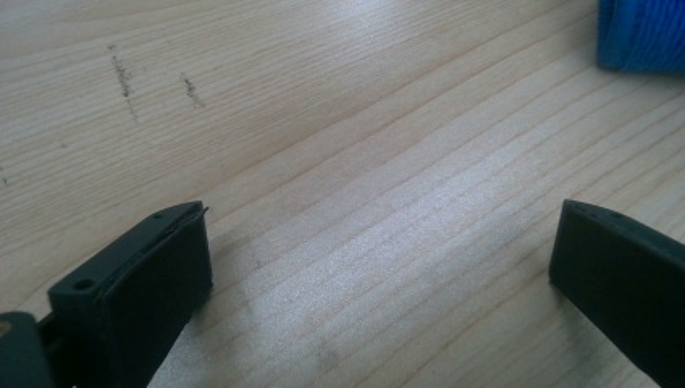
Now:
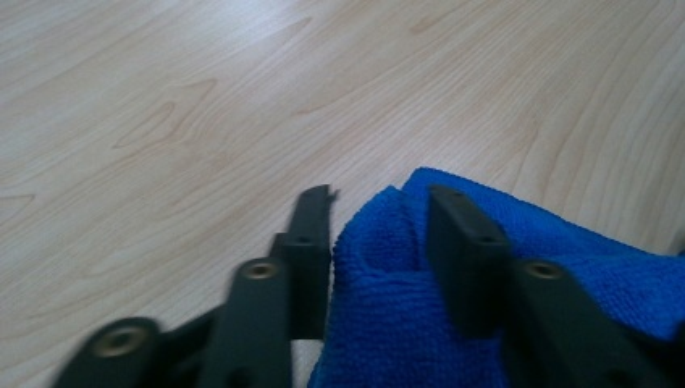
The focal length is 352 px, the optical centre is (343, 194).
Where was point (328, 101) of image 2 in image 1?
out of view
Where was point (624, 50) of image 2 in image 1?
out of view
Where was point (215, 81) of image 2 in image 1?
out of view
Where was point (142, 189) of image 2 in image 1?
out of view
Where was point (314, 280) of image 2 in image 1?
on the gripper
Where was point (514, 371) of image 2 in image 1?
on the gripper
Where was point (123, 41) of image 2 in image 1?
out of view
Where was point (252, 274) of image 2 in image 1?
on the gripper
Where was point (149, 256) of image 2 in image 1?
out of view
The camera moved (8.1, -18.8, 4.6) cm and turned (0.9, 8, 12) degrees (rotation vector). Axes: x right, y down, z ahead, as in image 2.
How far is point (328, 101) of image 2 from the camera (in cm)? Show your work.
Same point in image 1: out of view, so can't triangulate
Depth by eye ≈ 18.5 cm
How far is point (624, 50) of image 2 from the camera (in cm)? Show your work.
Same point in image 1: out of view, so can't triangulate
Depth by eye ≈ 20.9 cm
